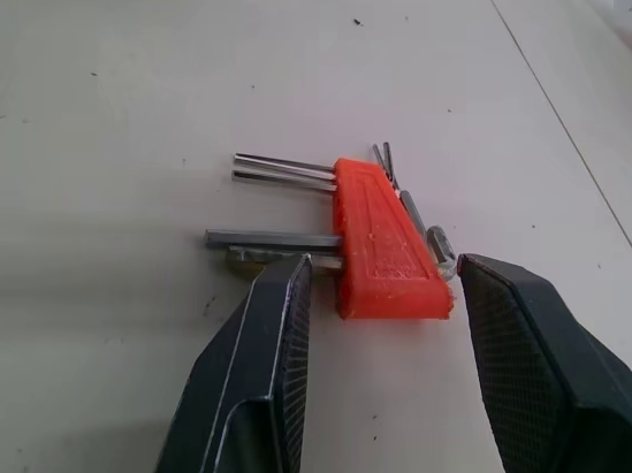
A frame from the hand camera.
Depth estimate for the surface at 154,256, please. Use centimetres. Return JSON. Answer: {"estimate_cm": 10.9}
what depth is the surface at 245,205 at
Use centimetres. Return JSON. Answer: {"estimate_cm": 12.6}
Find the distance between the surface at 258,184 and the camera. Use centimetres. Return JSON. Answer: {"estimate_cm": 13.1}
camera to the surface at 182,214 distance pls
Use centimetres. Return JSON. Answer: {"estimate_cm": 11.8}
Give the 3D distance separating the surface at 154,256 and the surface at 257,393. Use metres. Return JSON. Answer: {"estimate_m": 0.060}
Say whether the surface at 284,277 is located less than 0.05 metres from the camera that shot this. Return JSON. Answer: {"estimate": false}
